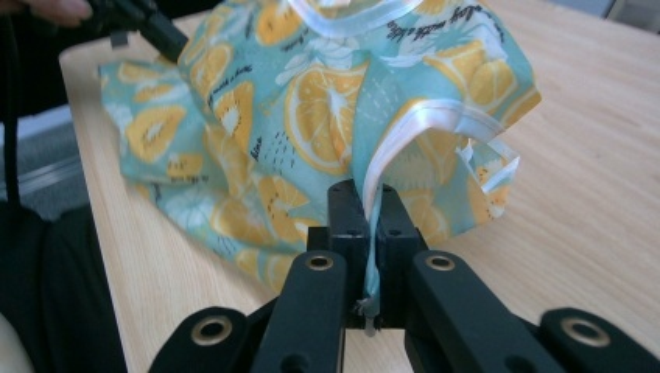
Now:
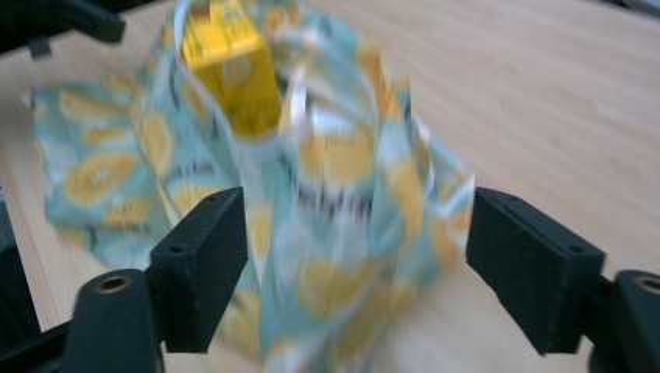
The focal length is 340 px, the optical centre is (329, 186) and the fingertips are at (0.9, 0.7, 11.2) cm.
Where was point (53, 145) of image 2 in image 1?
[115, 108]
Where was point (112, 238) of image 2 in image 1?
[173, 193]
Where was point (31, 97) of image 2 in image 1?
[98, 70]
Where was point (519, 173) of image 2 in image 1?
[556, 178]
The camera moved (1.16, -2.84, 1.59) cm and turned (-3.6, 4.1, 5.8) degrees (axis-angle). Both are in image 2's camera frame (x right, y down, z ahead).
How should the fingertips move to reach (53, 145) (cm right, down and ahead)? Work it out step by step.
In image 1: (115, 108)
Lens distortion: small
Without the rotation = (115, 108) rotated by (3.6, -4.1, -5.8) degrees = (67, 106)
Disparity in y = 106 − 145 = -39 px
Pixels from centre = 106 − 186 = -80 px
Depth = (focal length × move down − pixels from centre × move ahead) / disparity = (340 × (-2.84) − (-80) × 1.59) / (-39) = (-965.6 − (-127.2)) / (-39) = -838.4 / (-39) = 21.5 cm
Right of the camera ≈ -17.7 cm
Down from the camera ≈ -2.6 cm
From the fingertips = (right, down, depth) − fingertips = (-17.7, -2.6, 21.5) − (0.9, 0.7, 11.2) = (-18.6, -3.3, 10.3) cm
If I closed now, would that point be between the fingertips? no
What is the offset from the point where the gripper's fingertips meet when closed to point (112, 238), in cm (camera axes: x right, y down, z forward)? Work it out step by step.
In image 1: (173, 193)
Lens distortion: small
Without the rotation = (173, 193) rotated by (3.6, -4.1, -5.8) degrees = (143, 189)
Disparity in y = 189 − 238 = -49 px
Pixels from centre = 189 − 186 = 3 px
Depth = (focal length × move down − pixels from centre × move ahead) / disparity = (340 × (-2.84) − 3 × 1.59) / (-49) = (-965.6 − 4.77) / (-49) = -970.37 / (-49) = 19.8 cm
Right of the camera ≈ -12.8 cm
Down from the camera ≈ 3.1 cm
From the fingertips = (right, down, depth) − fingertips = (-12.8, 3.1, 19.8) − (0.9, 0.7, 11.2) = (-13.7, 2.4, 8.6) cm
If I closed now, would that point be between the fingertips? no
